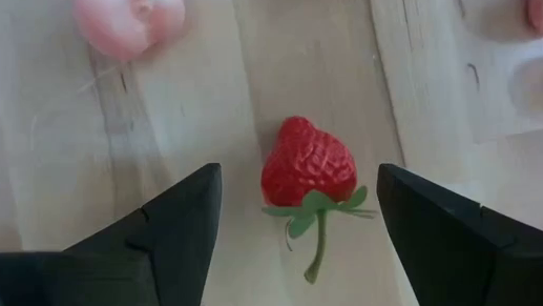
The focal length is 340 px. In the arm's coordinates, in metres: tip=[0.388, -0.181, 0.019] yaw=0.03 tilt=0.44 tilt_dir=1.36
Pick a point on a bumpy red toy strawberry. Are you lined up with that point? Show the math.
Bumpy red toy strawberry: pixel (308, 163)
Where the gripper would land: (310, 179)
Offset right in the picture ~ -0.002 m
Offset up in the picture ~ 0.005 m
Picture right, in the arm's axes = (cos(yaw), sin(yaw)) = (cos(0.03), sin(0.03)) = (1.000, 0.030)
Picture up, in the arm's axes = (-sin(yaw), cos(yaw)) = (-0.030, 1.000)
Move = offset right * picture right + offset up * picture up = -0.002 * (1.000, 0.030) + 0.005 * (-0.030, 1.000) = (-0.002, 0.005) m
Goal = tip + move = (0.388, -0.181) + (-0.002, 0.005) = (0.386, -0.176) m
Length of the move = sqrt((-0.002)**2 + 0.005**2) = 0.005 m
Lined up (within 0.02 m)? 0.005 < 0.02, so yes
